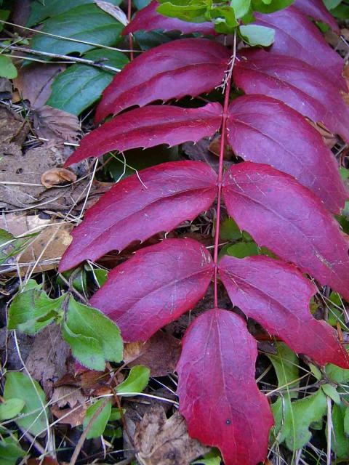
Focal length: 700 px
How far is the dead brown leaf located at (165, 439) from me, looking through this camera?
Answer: 22.5 cm.
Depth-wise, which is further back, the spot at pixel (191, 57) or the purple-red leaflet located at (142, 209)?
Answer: The spot at pixel (191, 57).
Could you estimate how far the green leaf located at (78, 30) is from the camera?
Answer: 30.7 cm.
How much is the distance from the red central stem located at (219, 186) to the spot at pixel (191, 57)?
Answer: 6.5 cm.
